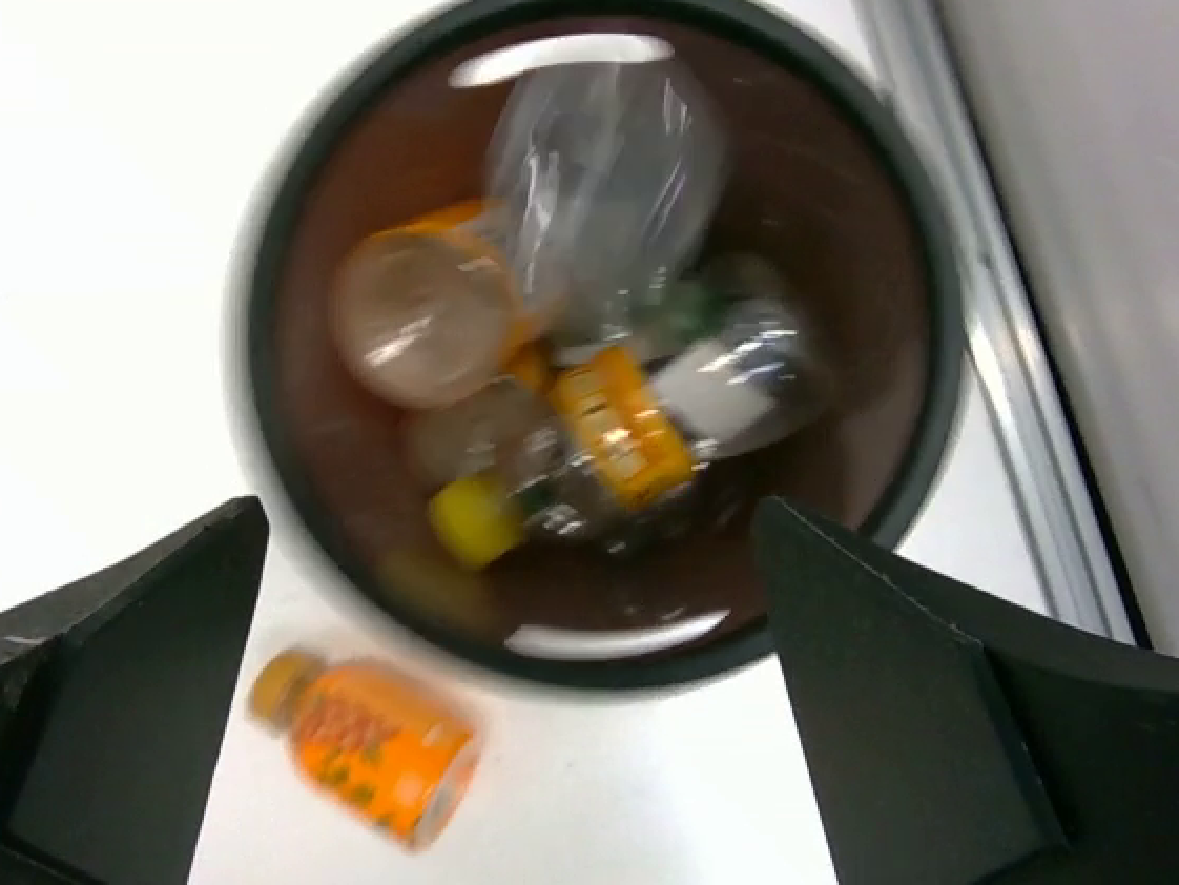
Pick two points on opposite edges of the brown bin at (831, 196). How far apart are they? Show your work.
True size ≈ 19.0 cm
Edge pixels: (328, 556), (875, 99)
Size in pixels = sqrt((875 - 328)^2 + (556 - 99)^2) = 713 px
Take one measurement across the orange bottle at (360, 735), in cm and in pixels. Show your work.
True size ≈ 6.5 cm
Edge pixels: (326, 789), (401, 674)
Size in pixels = sqrt((401 - 326)^2 + (789 - 674)^2) = 137 px
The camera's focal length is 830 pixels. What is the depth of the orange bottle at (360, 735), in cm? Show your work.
Distance from the camera = focal length * true size / size in pixels = 830 * 6.5 / 137 = 39.4 cm
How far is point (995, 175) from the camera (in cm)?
46.8
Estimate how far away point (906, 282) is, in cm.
22.5
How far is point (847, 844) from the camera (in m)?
0.108
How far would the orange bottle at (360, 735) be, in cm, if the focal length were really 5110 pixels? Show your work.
Distance from the camera = focal length * true size / size in pixels = 5110 * 6.5 / 137 = 242.4 cm
